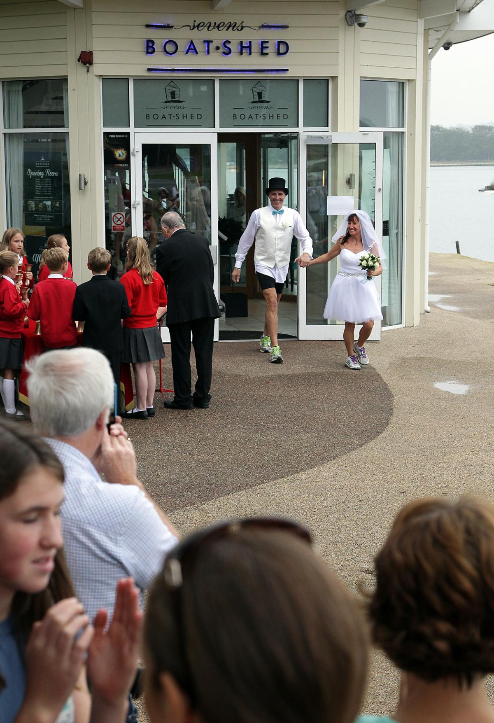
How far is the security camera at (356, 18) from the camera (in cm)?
1197.7
